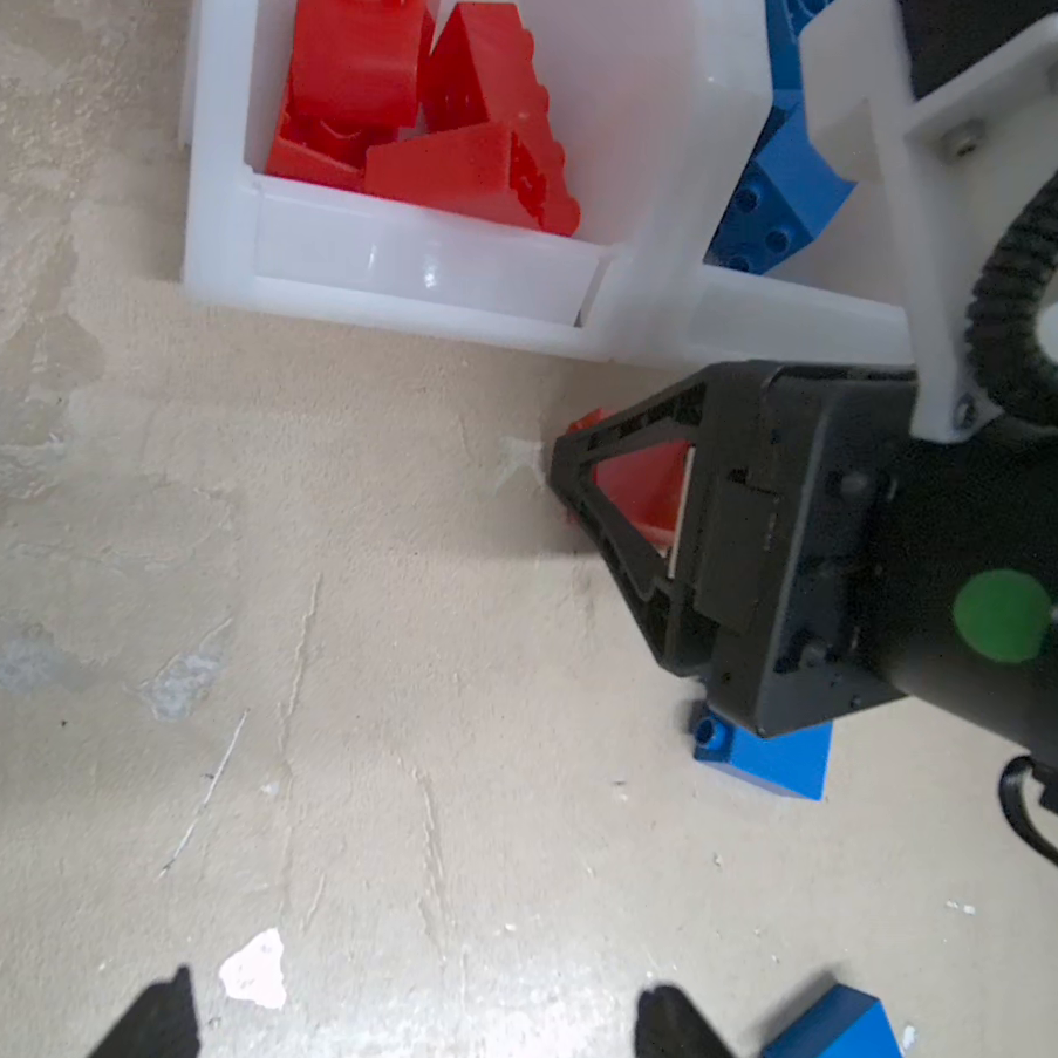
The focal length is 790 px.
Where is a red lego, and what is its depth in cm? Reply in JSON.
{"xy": [368, 4], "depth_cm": 19.4}
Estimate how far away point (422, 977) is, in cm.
21.3
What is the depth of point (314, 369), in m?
0.224
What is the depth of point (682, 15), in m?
0.187
